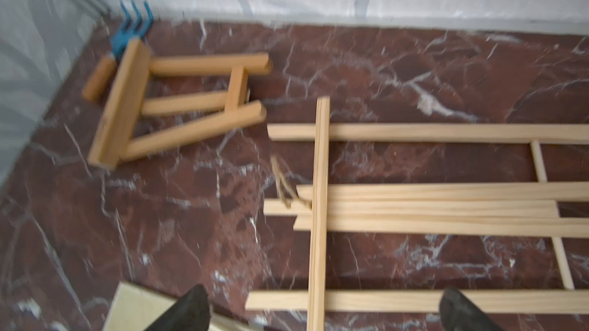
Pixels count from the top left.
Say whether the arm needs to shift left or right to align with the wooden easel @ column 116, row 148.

left

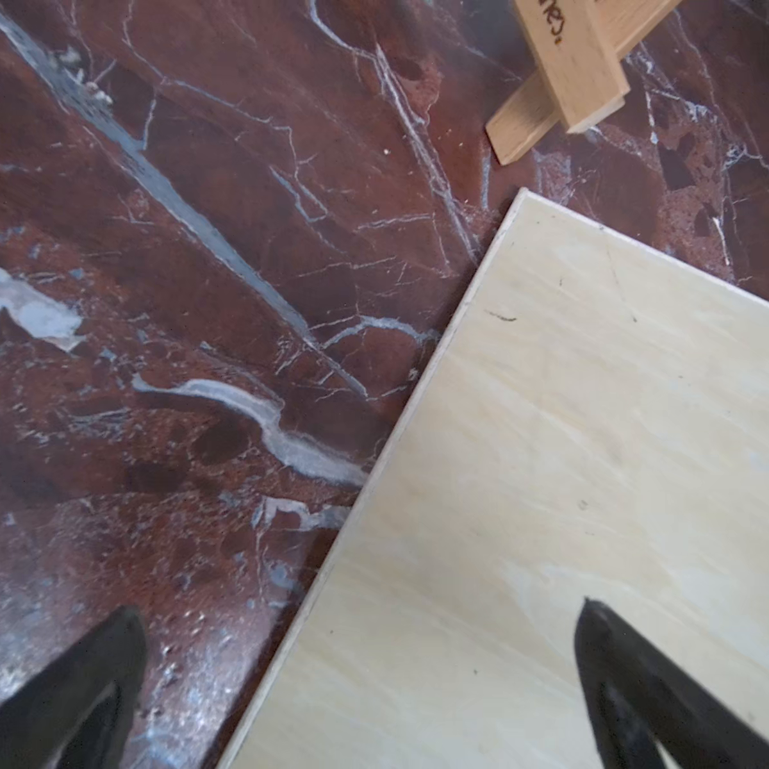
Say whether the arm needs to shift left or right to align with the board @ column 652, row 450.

right

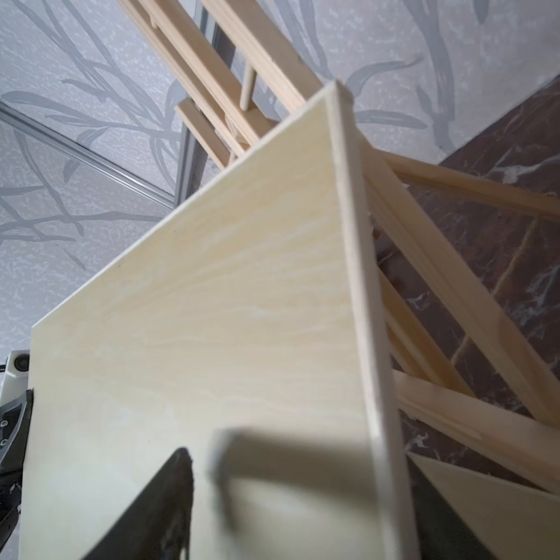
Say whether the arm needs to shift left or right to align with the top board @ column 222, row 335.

left

